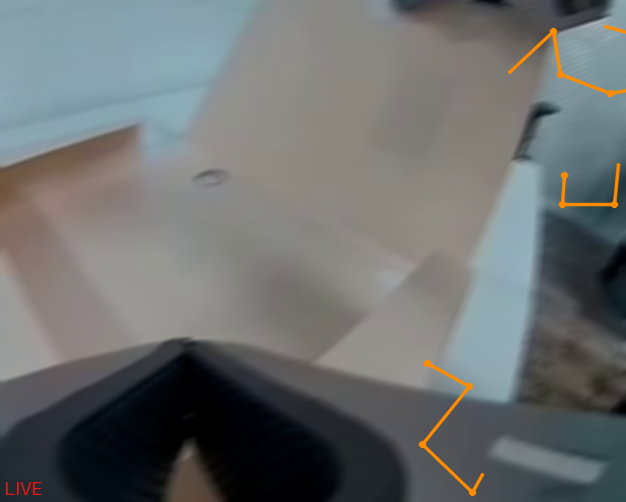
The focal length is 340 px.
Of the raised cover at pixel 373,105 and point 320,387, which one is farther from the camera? The raised cover at pixel 373,105.
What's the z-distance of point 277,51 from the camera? 33.7 cm.
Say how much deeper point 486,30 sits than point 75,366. 18.5 cm.
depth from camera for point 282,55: 33.5 cm.
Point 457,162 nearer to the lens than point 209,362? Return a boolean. False
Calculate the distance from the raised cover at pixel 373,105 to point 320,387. 28.0 cm.
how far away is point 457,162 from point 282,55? 20.7 cm.
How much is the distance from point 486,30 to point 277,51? 20.8 cm.
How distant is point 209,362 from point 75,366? 3.9 cm.
